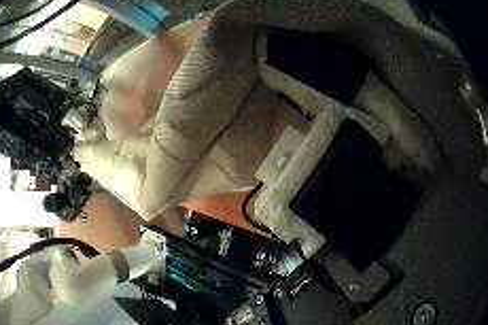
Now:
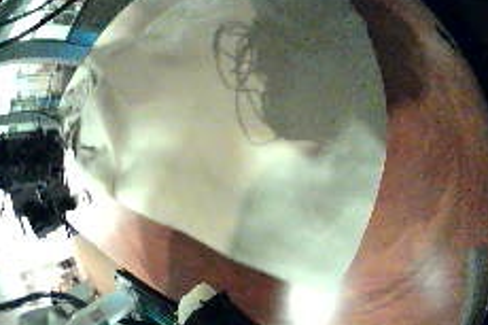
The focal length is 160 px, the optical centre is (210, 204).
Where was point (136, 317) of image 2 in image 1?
[153, 280]
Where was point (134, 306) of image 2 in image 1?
[158, 265]
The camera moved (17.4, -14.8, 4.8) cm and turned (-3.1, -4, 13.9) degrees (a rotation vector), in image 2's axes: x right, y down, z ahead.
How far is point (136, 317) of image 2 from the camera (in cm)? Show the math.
Same point in image 1: (153, 280)
Lens distortion: too large to triangulate
Depth ≈ 48.5 cm
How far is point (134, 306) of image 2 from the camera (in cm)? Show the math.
Same point in image 1: (158, 265)
Lens distortion: too large to triangulate
Depth ≈ 45.6 cm
